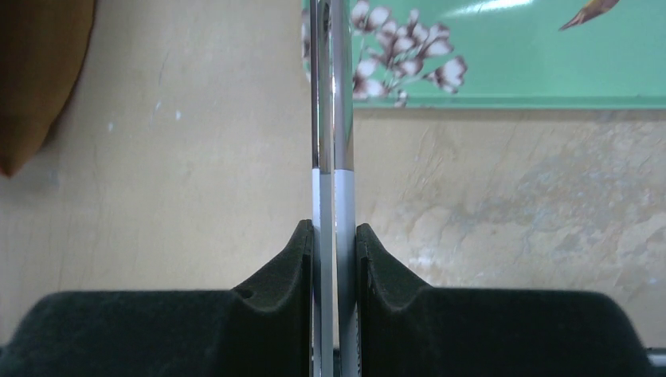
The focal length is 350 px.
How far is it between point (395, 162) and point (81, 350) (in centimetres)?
28.5

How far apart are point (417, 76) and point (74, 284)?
39.7 centimetres

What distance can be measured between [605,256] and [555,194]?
70mm

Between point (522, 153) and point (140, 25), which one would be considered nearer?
point (522, 153)

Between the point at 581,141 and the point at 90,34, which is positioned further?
the point at 90,34

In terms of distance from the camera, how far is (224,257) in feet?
1.09

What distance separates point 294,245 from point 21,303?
0.42 meters

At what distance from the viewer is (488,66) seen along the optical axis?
28.0cm

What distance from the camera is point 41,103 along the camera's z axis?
0.33 m

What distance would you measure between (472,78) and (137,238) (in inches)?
13.64

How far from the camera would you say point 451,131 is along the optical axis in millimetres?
294

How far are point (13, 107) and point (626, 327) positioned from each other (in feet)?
1.50

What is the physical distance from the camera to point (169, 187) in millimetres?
334

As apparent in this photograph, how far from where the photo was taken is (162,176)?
333 mm

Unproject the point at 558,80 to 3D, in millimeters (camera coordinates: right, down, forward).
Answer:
(184, -88, 274)

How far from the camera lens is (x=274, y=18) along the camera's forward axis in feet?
1.00

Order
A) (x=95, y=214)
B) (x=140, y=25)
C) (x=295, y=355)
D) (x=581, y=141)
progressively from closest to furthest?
(x=295, y=355), (x=581, y=141), (x=140, y=25), (x=95, y=214)

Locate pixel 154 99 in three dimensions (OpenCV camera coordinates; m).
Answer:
(-0.168, -0.084, 0.326)

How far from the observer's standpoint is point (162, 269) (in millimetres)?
344

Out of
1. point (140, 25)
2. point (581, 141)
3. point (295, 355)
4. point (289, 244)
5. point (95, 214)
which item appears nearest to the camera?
point (295, 355)

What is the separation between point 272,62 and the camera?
308 millimetres

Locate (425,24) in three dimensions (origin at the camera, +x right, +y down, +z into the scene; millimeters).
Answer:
(77, -136, 284)

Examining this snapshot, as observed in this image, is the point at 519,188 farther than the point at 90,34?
No
